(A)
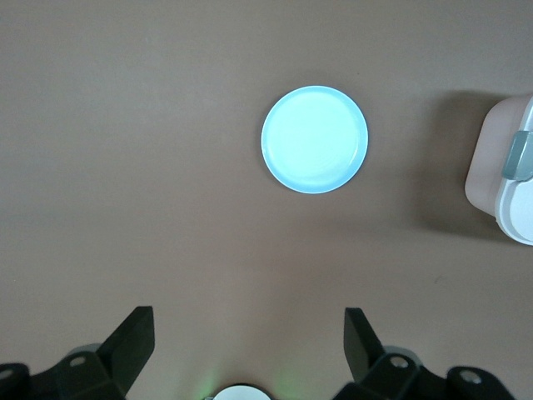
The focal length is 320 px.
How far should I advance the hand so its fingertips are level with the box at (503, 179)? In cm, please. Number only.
28.9
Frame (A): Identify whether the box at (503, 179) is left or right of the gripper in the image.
right
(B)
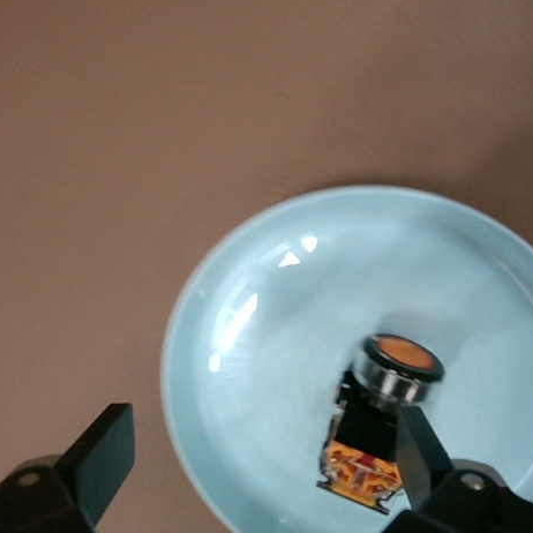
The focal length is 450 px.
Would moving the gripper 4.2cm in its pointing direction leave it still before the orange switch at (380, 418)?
no
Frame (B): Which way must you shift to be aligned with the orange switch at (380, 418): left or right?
right
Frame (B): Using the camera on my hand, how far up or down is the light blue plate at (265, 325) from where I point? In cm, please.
2.9 up
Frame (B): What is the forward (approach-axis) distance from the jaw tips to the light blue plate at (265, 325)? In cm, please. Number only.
4.2
